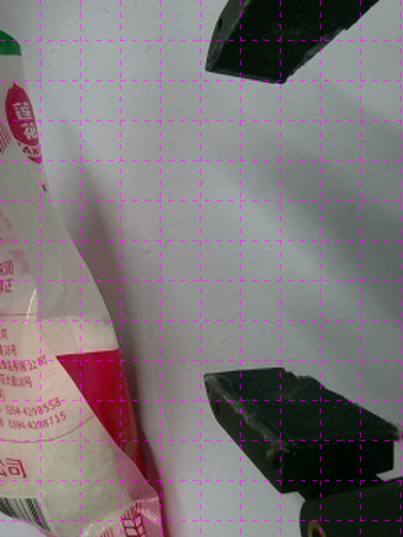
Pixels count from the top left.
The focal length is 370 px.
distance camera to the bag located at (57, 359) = 12 cm
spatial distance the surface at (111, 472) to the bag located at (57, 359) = 5 cm
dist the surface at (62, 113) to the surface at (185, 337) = 16 cm
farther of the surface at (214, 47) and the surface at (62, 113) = The surface at (62, 113)
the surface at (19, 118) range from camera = 14 cm
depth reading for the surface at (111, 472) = 13 cm
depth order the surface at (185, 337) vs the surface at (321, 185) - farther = The surface at (185, 337)
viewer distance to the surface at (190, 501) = 14 cm
